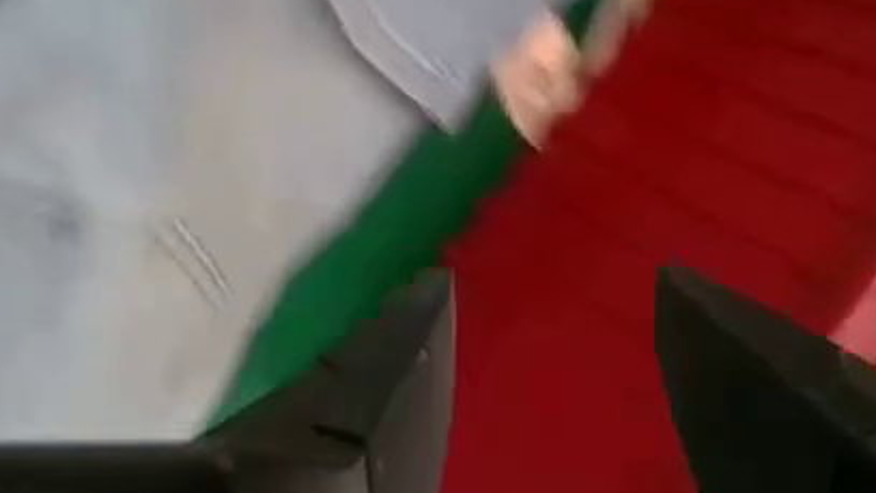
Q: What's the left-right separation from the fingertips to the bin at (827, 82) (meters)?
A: Right by 0.160 m
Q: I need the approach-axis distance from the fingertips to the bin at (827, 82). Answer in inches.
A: 9.5 in
